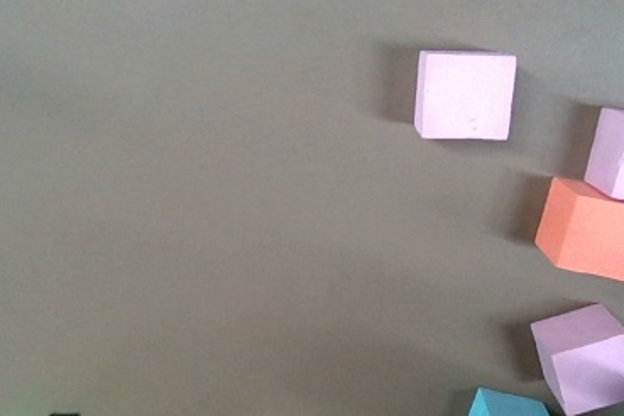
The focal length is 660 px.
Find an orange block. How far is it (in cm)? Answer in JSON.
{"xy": [596, 234], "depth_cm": 49.3}
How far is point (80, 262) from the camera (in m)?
0.581
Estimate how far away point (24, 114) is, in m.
0.547
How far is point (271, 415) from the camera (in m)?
0.614
